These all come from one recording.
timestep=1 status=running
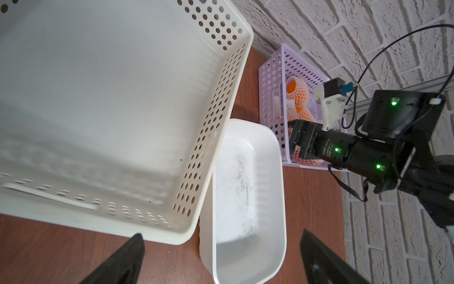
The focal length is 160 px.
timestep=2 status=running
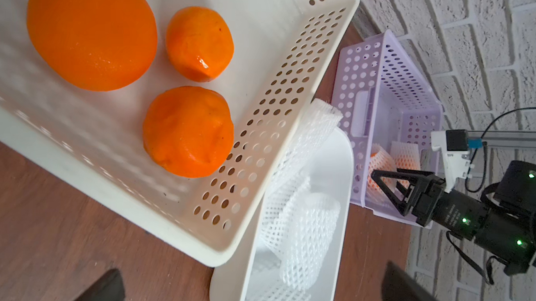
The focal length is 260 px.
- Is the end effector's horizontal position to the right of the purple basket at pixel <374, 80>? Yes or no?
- No.
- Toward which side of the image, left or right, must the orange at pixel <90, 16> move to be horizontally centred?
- Right.
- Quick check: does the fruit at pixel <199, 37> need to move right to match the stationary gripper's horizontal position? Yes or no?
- Yes.
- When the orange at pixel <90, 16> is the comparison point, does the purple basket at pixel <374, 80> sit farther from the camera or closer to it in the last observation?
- Farther.
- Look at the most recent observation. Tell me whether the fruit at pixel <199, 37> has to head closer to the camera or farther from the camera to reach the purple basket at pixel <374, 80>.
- Farther.
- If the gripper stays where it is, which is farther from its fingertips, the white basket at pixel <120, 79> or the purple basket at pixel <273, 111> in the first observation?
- The purple basket.
